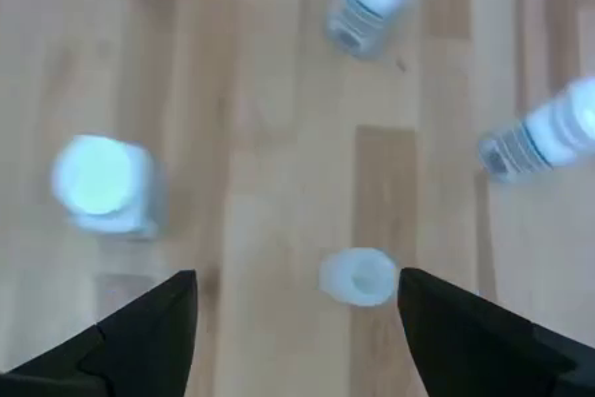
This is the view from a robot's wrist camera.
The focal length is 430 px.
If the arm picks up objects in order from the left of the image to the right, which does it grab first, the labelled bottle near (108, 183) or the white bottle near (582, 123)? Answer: the labelled bottle
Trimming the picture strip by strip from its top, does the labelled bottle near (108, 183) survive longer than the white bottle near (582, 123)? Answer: yes
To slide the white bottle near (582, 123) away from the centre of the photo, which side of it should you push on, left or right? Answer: left
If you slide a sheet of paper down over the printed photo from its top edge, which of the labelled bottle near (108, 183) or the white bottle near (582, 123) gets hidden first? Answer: the white bottle
